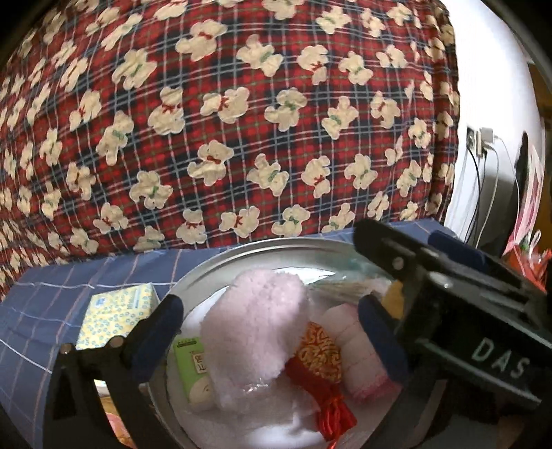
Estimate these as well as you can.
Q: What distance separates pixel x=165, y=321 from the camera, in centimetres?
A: Roughly 8.4cm
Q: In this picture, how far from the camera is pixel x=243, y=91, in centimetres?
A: Roughly 26.5cm
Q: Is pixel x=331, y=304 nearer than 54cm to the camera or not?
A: Yes
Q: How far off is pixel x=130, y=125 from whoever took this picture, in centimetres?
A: Roughly 23.9cm
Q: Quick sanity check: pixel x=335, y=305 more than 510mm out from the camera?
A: No
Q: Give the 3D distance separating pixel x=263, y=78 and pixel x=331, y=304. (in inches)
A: Roughly 13.1in
